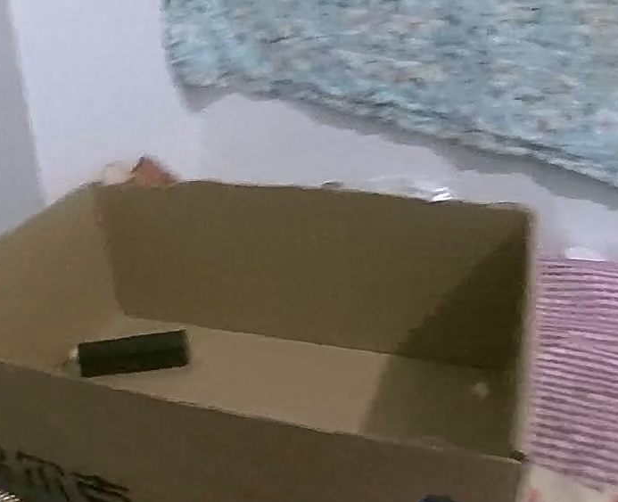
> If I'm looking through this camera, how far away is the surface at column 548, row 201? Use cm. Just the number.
147.3
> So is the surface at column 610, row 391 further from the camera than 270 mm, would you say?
yes
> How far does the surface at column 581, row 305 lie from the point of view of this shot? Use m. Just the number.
0.484
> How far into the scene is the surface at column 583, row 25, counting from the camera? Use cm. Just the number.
127.9
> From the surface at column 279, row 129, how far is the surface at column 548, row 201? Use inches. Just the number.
25.8
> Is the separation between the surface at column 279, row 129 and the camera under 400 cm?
yes
